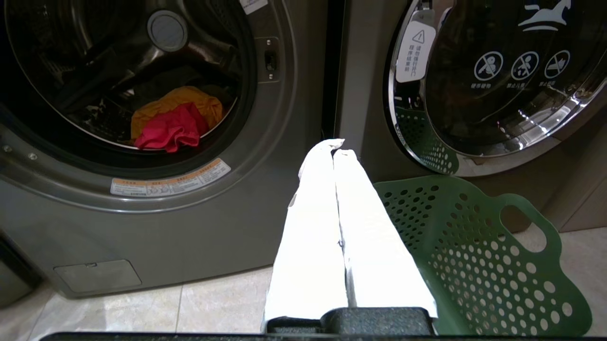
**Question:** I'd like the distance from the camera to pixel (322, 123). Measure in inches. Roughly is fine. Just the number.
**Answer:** 26

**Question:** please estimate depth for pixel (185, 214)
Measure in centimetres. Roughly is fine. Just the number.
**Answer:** 66

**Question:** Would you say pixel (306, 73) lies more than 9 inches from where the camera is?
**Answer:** yep

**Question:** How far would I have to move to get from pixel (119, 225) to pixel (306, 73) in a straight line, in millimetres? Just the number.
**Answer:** 494

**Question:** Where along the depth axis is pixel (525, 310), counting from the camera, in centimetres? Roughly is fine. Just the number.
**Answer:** 58

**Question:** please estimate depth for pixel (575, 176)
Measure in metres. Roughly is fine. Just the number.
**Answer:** 0.87

